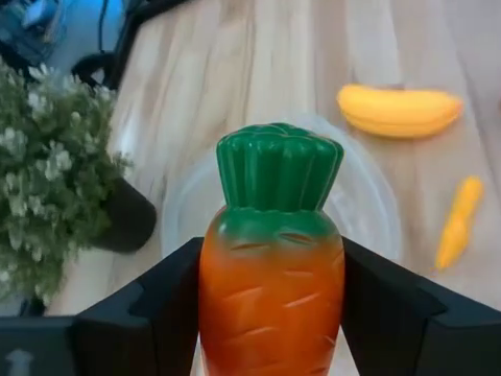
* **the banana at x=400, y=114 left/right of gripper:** Right
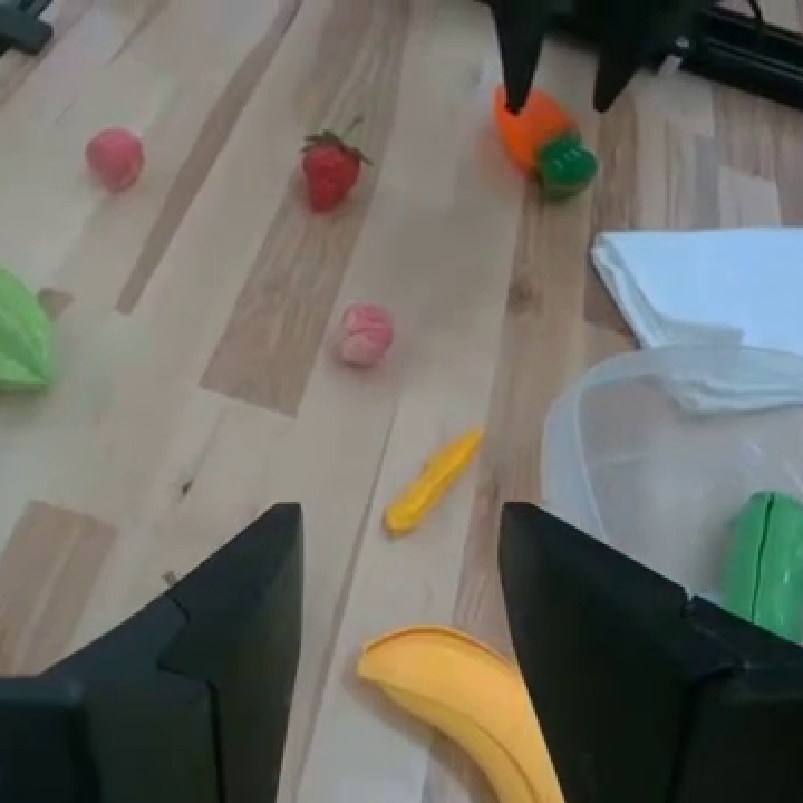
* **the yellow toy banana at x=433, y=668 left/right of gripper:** Right
